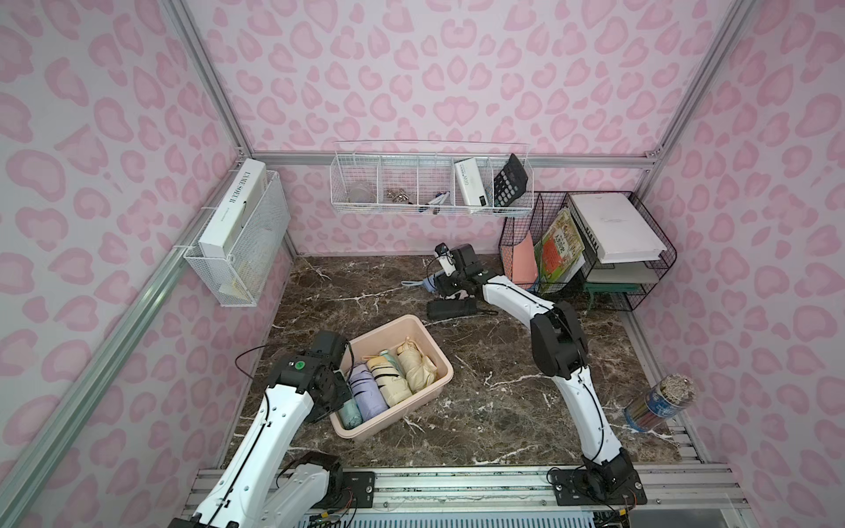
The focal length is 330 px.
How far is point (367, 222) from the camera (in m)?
1.166
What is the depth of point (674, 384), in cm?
71.5
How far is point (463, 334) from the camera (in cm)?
100.9
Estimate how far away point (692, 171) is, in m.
0.879
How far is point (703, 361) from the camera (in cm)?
85.4
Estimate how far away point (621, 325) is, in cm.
103.7
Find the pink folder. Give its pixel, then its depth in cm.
(525, 262), 114.2 cm
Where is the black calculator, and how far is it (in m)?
(511, 181), 0.931 m
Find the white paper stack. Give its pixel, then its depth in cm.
(617, 228), 95.9 cm
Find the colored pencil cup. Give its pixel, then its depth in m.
(648, 409), 0.759 m
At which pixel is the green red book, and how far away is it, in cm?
(560, 248), 104.1 cm
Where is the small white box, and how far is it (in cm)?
(474, 191), 94.1 cm
